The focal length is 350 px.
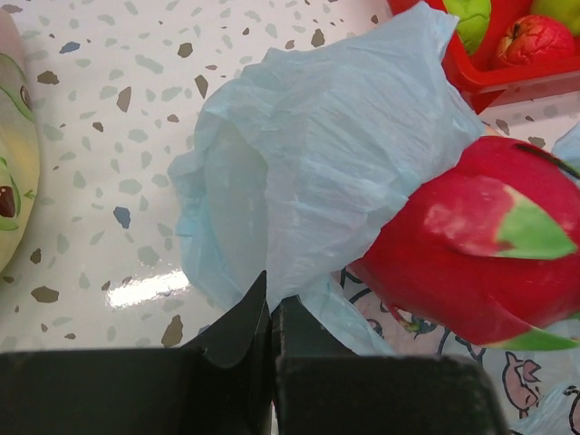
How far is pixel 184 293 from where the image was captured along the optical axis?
11.53 inches

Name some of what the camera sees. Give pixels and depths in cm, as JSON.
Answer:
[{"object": "plastic bag", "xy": [335, 154], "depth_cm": 11.5}, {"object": "dragon fruit", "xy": [453, 264], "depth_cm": 13.0}]

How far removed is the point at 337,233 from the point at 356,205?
1.1 centimetres

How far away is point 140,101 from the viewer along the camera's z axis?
33.4 centimetres

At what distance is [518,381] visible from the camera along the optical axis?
30.2 cm

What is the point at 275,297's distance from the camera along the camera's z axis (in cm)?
11.0

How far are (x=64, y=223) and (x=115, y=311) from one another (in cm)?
8.8

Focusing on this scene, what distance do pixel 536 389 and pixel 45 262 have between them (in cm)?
43.0

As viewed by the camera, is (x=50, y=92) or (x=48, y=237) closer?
(x=48, y=237)

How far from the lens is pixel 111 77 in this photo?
338 mm

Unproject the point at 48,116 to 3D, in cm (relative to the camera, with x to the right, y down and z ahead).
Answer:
(-22.7, -9.5, 32.0)

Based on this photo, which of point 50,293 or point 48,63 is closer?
point 50,293

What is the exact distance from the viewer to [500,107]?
0.382 m

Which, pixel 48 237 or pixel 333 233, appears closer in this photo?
pixel 333 233

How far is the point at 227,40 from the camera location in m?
0.364

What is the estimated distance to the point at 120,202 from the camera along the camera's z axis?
1.006ft

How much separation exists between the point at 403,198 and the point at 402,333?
0.221 m

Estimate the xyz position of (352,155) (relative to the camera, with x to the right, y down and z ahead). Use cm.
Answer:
(1.9, -2.1, 11.5)
